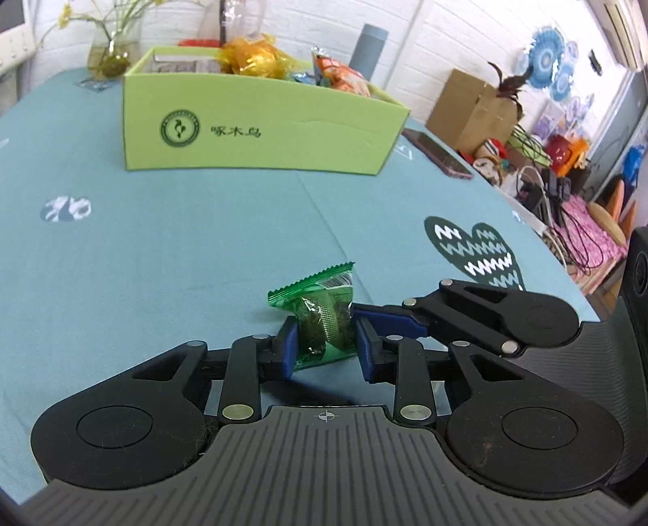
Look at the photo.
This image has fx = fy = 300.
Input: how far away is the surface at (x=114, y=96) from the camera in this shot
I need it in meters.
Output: 0.326
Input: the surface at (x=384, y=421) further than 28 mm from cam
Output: Yes
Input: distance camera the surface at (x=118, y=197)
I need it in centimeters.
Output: 19.7
